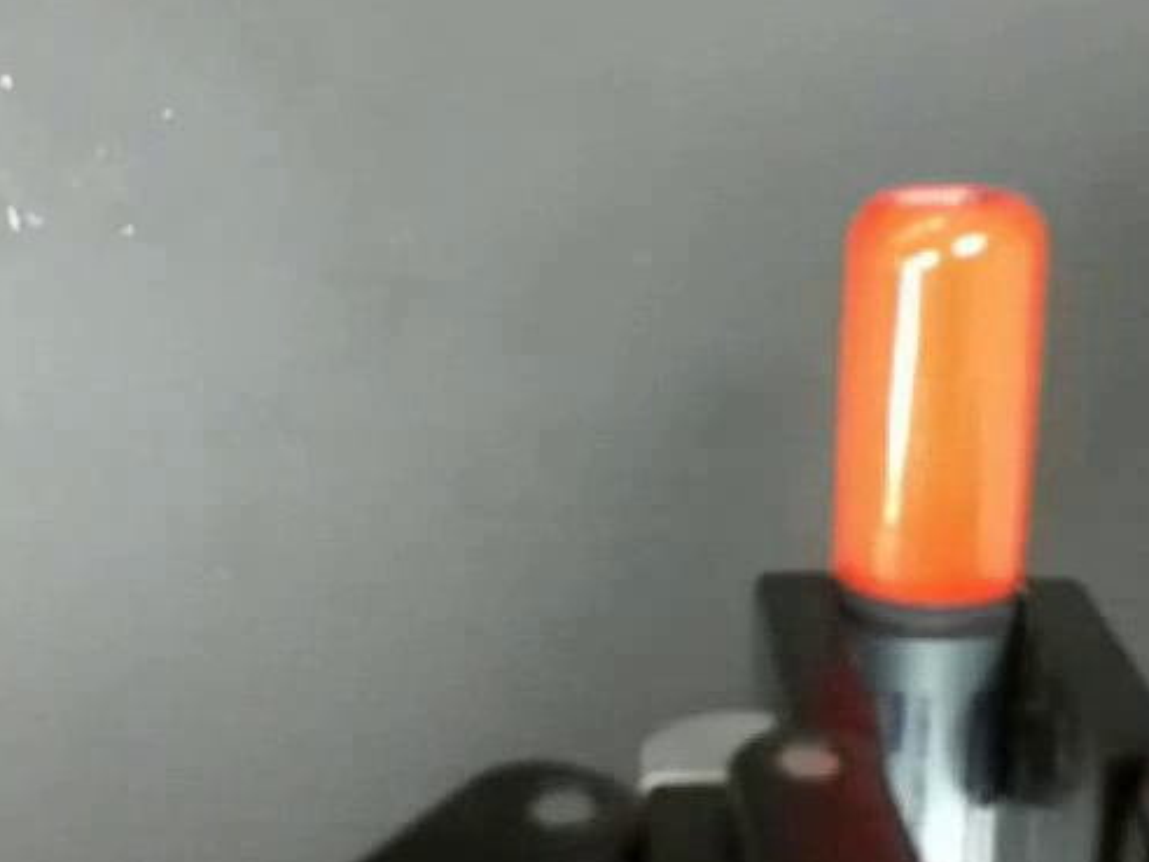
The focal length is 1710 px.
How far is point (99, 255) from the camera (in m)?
0.24
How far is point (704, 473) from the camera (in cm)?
24.5
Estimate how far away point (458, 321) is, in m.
0.24
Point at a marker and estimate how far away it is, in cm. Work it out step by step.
Position in the image: (951, 244)
Edges: (834, 544), (1025, 556)
Size in the image = √((1025 - 834)² + (556 - 544)²) = 191 px
Real size ≈ 1.8 cm
Depth = focal length × real size / size in the image = 1710 × 1.8 / 191 = 16.1 cm
